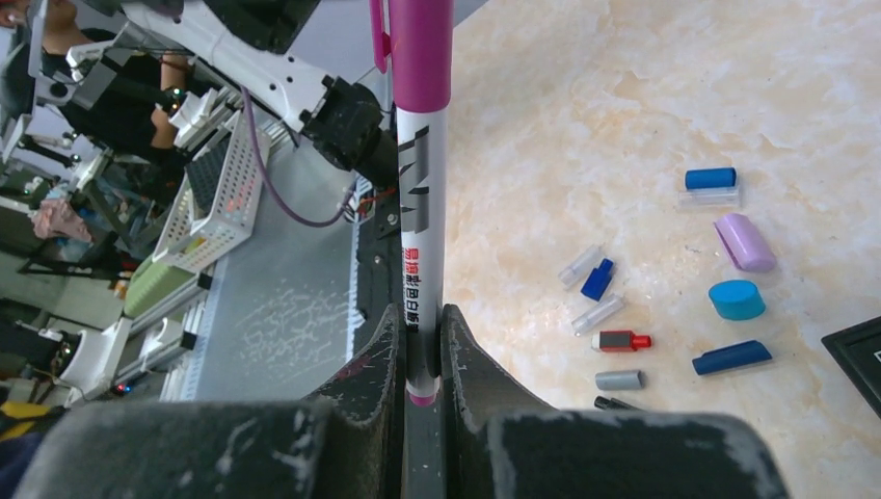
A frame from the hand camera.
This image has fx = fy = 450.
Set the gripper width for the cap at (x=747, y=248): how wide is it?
2.3 cm
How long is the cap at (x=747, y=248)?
4.2 cm
